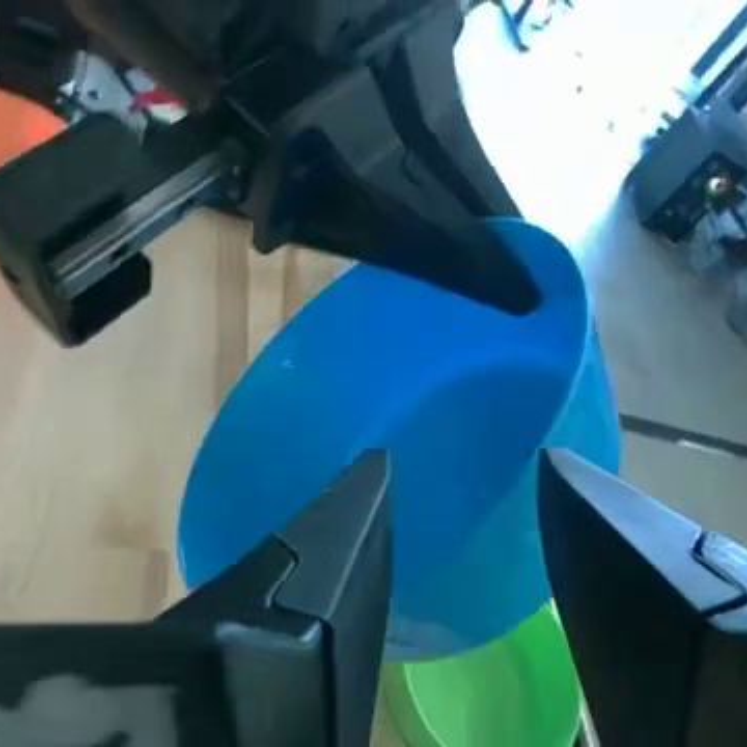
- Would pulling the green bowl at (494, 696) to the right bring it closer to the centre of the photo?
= no
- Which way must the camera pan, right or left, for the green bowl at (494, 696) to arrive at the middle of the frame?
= right
